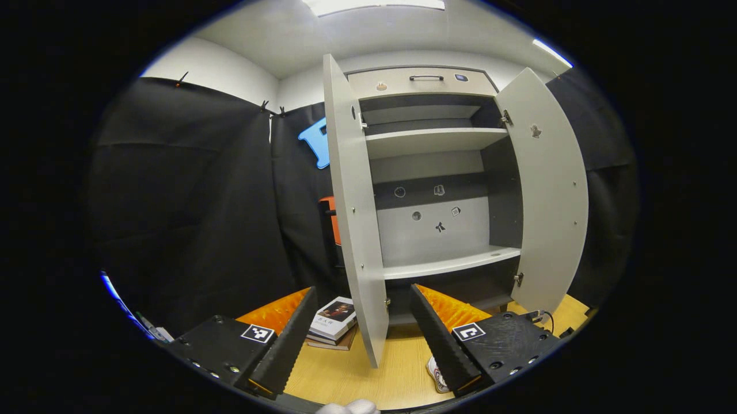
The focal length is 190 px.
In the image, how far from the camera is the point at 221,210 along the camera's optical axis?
594mm

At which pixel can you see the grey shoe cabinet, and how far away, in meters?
[437, 141], 0.522 meters

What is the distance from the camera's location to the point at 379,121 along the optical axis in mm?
654

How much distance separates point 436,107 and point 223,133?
93.0 cm

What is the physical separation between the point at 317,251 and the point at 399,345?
70.2 centimetres

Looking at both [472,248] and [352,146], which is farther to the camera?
[472,248]

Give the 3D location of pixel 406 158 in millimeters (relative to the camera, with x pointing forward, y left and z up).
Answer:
(671, -147, 224)

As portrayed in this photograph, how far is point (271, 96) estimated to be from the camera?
1.221 m

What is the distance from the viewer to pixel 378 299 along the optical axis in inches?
13.74

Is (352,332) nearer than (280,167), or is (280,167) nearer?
(352,332)

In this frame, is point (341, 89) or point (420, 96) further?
point (420, 96)

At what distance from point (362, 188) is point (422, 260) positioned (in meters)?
0.495

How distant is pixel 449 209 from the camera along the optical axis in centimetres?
66.0

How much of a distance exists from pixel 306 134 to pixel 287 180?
32.3 cm

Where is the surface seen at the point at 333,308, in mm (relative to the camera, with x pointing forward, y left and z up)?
(615, 134, -438)

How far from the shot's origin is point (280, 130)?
94.7cm

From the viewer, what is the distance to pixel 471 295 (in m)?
0.519

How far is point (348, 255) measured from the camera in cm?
23.0
